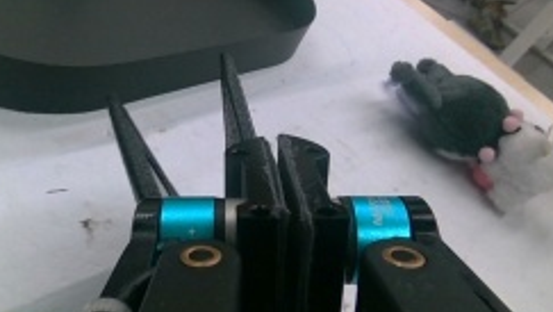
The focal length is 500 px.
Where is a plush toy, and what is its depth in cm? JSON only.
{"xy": [476, 133], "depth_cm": 33.1}
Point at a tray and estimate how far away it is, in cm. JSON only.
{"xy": [51, 7], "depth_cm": 29.9}
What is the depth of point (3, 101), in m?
0.228
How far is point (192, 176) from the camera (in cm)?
25.0
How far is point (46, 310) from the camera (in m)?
0.177
